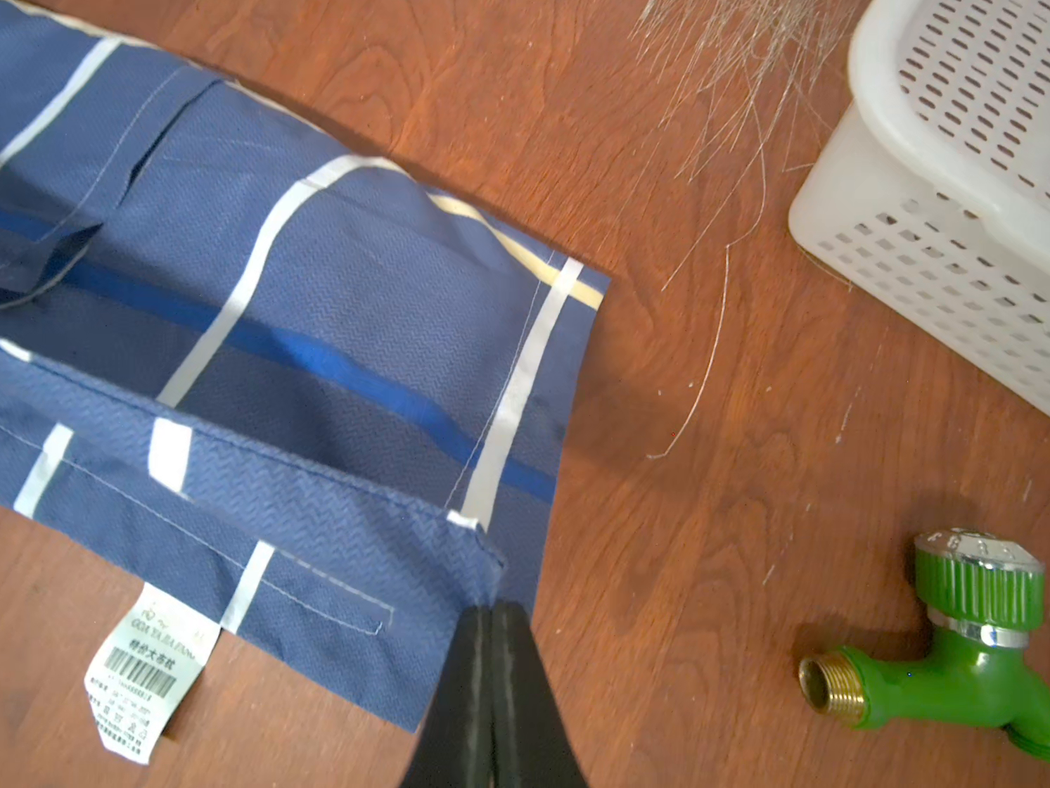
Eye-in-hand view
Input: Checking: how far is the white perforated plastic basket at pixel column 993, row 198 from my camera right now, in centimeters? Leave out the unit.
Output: 14.3
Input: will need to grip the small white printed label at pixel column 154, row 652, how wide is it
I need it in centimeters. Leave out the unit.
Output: 4.0
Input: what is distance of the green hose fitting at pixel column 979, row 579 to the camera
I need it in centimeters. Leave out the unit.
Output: 18.5
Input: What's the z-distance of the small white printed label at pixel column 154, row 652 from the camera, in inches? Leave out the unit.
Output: 7.8
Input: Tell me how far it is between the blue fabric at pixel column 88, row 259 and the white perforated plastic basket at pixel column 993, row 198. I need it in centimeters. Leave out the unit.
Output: 33.7
